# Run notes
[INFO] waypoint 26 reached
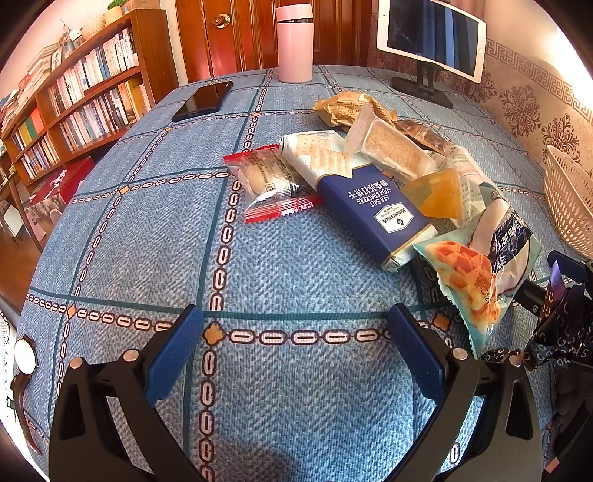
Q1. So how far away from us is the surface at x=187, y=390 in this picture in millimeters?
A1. 86

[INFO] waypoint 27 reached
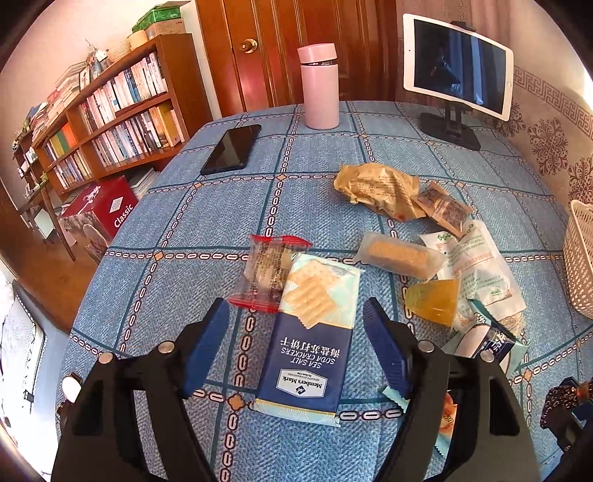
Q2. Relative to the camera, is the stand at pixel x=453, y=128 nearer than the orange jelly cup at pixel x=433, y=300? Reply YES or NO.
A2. NO.

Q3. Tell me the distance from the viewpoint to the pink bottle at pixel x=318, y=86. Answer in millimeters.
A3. 316

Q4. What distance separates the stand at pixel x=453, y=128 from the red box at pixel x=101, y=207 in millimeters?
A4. 1307

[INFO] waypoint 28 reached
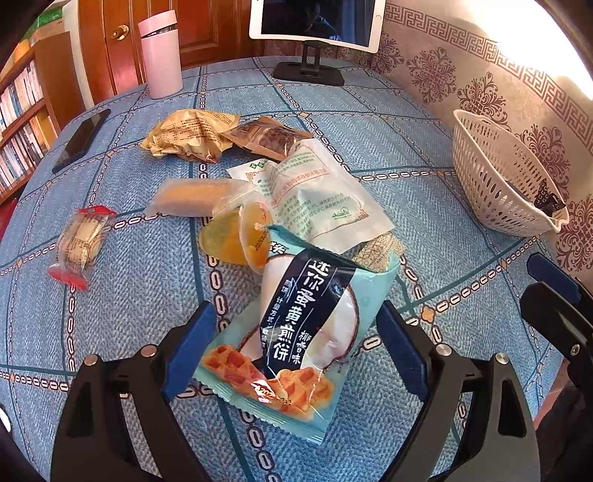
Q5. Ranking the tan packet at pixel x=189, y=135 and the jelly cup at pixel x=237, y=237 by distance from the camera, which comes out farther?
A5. tan packet

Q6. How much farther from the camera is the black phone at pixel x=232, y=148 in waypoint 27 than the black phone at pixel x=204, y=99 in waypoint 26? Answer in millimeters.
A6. 61

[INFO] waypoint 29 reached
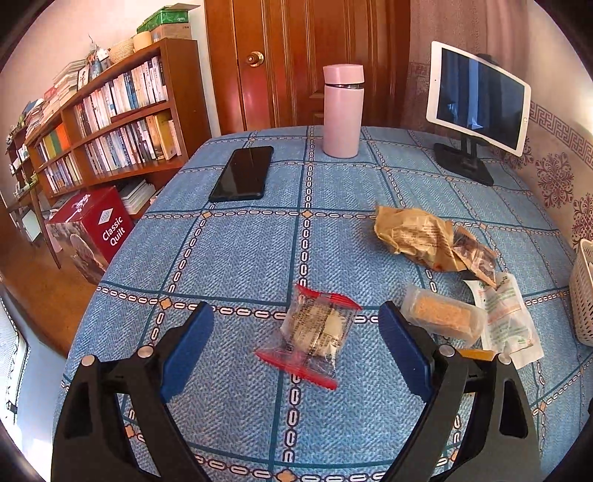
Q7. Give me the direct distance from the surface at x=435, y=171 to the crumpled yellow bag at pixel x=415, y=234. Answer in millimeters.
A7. 236

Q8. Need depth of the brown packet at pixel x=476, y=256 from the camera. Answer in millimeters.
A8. 176

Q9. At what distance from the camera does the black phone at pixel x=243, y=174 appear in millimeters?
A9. 323

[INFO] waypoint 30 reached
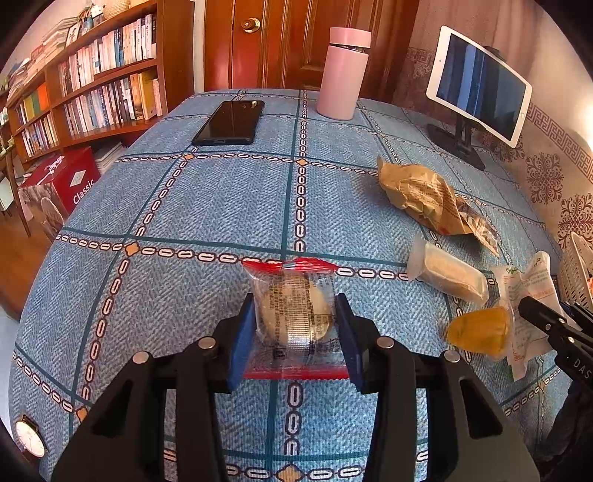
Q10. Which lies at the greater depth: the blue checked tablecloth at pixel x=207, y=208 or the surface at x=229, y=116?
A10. surface at x=229, y=116

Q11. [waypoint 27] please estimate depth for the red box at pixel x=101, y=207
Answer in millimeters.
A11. 783

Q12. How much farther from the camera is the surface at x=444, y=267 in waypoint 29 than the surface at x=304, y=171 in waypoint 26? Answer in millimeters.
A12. 47

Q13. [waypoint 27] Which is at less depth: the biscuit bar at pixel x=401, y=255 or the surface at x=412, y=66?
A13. biscuit bar at pixel x=401, y=255

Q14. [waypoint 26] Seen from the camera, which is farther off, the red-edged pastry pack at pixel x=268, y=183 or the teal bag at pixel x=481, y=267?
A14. red-edged pastry pack

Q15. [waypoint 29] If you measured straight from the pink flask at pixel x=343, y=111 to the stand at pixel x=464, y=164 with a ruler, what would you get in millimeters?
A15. 262

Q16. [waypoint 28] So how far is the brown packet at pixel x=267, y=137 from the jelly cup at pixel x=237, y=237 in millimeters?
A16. 108

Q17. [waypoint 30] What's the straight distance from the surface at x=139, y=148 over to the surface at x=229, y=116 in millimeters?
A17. 134

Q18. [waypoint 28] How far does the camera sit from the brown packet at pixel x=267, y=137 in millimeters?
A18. 181

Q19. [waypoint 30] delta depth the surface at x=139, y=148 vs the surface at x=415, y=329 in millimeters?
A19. 102

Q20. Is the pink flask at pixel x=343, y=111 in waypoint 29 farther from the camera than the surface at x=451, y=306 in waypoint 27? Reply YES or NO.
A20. YES.

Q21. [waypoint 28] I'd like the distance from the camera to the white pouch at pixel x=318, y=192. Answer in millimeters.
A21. 152

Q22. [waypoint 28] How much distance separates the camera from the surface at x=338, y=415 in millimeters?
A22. 94

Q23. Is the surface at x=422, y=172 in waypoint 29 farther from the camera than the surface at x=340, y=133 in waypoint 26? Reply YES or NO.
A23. YES.

